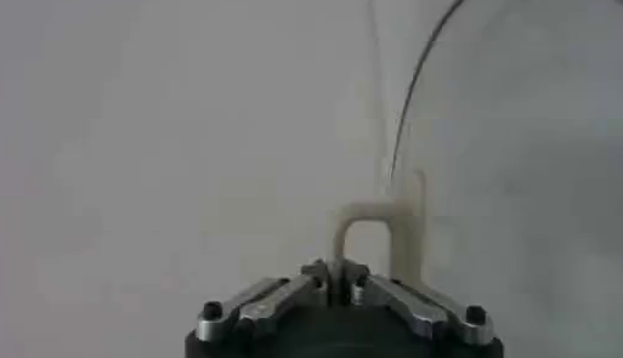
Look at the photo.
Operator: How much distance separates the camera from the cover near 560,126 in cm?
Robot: roughly 23.9 cm
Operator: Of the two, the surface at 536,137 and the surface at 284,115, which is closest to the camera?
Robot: the surface at 536,137
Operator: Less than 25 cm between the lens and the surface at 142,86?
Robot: no
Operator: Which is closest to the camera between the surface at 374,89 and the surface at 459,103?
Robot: the surface at 459,103
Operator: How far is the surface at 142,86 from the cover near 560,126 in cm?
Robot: roughly 46.5 cm
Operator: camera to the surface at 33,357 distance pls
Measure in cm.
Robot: roughly 51.8 cm
